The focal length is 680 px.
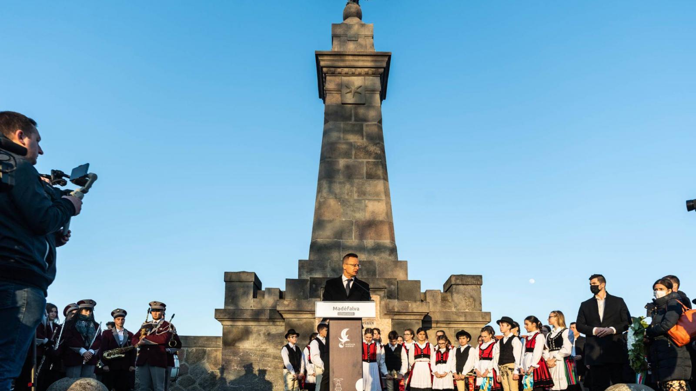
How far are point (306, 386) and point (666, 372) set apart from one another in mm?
5936

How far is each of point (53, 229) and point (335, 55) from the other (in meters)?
12.7

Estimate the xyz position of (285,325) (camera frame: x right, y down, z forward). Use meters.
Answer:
(-1.25, 2.60, 13.52)

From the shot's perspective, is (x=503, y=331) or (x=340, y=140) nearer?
(x=503, y=331)

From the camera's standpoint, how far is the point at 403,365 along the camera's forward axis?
1192 centimetres

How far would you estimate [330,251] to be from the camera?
1467 cm

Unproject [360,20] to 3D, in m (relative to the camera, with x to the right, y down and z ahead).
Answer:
(0.32, -4.40, 16.98)

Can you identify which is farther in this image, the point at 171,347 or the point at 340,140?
the point at 340,140

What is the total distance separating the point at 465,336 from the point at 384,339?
6.49ft

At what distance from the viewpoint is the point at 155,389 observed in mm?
10727

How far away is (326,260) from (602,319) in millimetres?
6612

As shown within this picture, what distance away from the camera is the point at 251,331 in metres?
13.7

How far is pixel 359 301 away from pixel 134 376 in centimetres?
570

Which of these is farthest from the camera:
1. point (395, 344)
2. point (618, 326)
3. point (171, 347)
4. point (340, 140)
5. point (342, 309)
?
point (340, 140)

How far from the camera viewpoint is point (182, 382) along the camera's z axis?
1342 cm

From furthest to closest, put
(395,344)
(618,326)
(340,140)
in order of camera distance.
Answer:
(340,140) > (395,344) > (618,326)

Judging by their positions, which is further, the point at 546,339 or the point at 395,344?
the point at 395,344

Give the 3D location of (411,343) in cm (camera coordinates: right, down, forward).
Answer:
(113, 262, 1200)

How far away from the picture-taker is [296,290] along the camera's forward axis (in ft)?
45.0

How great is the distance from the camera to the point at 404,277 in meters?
14.3

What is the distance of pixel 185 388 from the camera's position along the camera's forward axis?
13.4 metres

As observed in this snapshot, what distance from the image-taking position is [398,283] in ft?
45.6

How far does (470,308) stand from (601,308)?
485 centimetres
